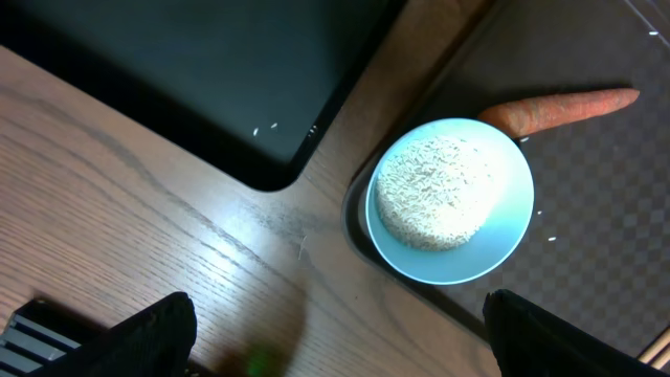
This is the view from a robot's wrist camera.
- lateral correction for the light-blue cup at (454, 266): right
- range to the light-blue cup: 10.3 inches
- the black tray at (548, 46) approach depth from the gripper tips: 8.5 inches
- end effector aim correction toward the black tray at (548, 46): right: 6.5 inches and up: 2.2 inches
